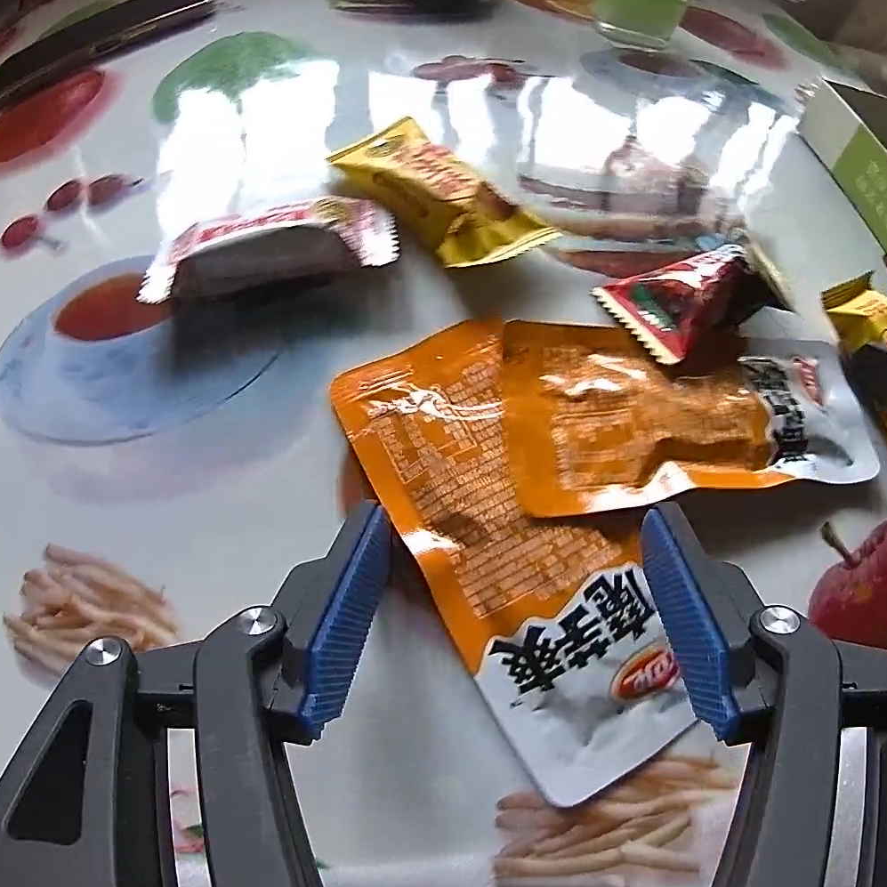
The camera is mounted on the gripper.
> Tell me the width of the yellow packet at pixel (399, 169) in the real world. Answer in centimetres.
2.6
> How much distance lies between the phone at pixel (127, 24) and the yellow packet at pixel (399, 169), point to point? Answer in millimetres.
250
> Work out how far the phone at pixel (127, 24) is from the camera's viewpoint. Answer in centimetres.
21.5
